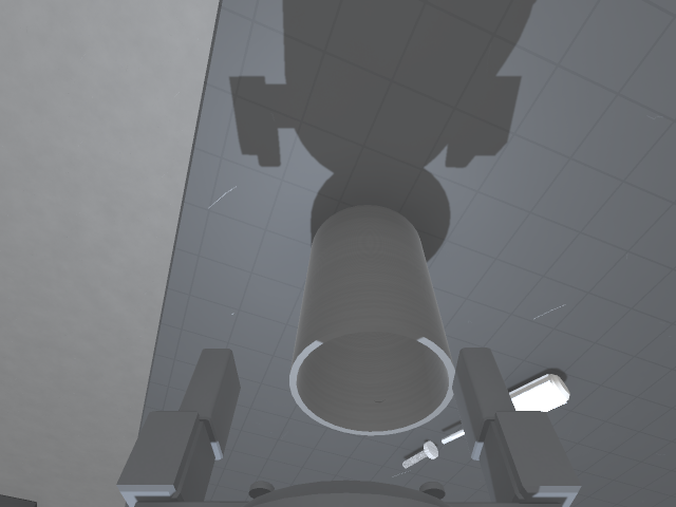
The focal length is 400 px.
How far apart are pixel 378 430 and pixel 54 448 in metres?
1.974

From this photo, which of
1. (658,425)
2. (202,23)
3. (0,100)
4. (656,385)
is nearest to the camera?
(656,385)

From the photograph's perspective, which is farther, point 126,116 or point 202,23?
point 126,116

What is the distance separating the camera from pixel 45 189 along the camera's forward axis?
3.211 ft

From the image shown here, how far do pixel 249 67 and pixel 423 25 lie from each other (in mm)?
85

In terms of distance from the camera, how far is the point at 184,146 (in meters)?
0.907

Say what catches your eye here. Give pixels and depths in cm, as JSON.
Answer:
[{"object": "mug", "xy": [370, 295], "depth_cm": 16.5}, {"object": "bolt", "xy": [427, 451], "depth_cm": 35.3}, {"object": "screwdriver", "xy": [533, 397], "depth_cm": 30.0}]

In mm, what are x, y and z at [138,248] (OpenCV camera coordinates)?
(-532, -13, 1065)

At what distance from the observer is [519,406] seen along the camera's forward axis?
0.999ft

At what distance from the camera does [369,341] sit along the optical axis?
235mm

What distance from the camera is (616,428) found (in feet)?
1.124

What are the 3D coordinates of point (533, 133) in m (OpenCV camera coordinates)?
(0.103, -0.063, 0.209)

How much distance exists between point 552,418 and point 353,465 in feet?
0.613

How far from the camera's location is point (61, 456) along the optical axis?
1.647 m

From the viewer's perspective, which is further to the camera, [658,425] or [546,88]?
[658,425]

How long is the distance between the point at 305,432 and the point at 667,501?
14.81 inches

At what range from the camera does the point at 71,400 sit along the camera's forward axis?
4.719 ft

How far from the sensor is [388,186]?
0.749ft
